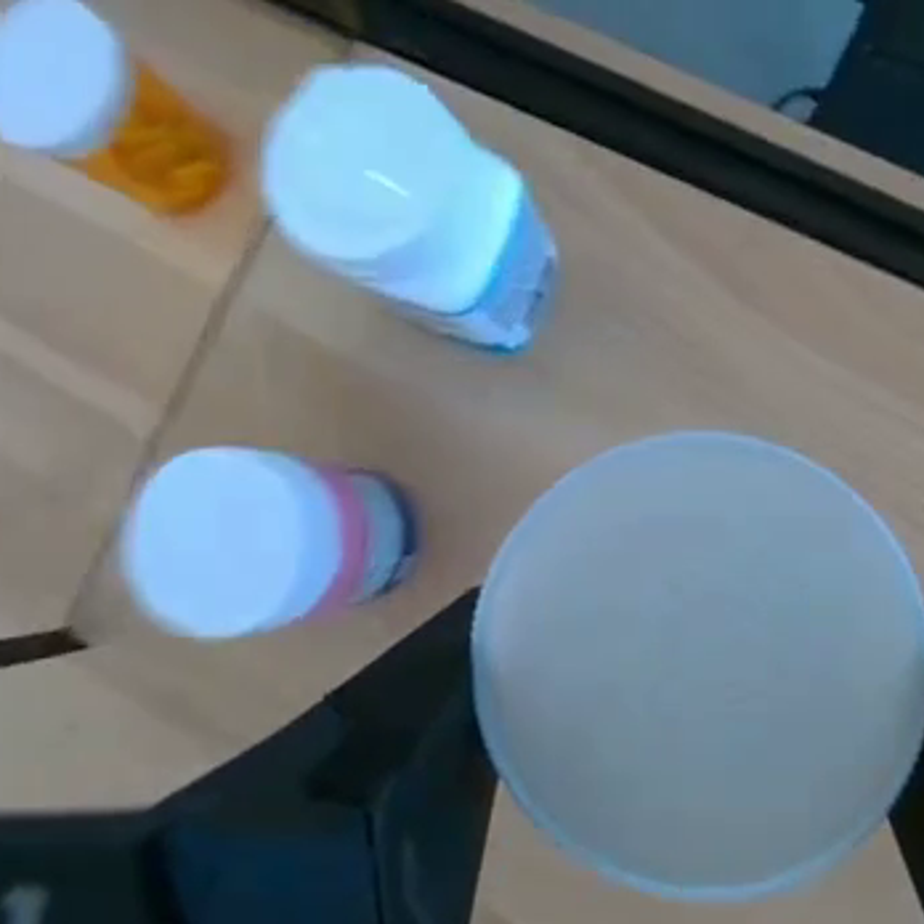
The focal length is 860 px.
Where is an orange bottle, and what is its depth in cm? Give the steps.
Location: (75, 104)
Endpoints: (56, 157), (144, 64)
Size in the image = sqrt((144 - 56)^2 + (157 - 64)^2) = 128 px
True size: about 3.7 cm
Distance = focal length * true size / size in the image = 860 * 3.7 / 128 = 24.9 cm
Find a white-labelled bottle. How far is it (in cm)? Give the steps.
Location: (399, 203)
Endpoints: (369, 285), (463, 127)
Size in the image = sqrt((463 - 369)^2 + (285 - 127)^2) = 184 px
True size: about 3.5 cm
Distance = focal length * true size / size in the image = 860 * 3.5 / 184 = 16.4 cm
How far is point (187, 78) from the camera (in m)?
0.30
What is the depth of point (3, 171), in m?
0.31
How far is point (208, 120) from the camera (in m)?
0.30
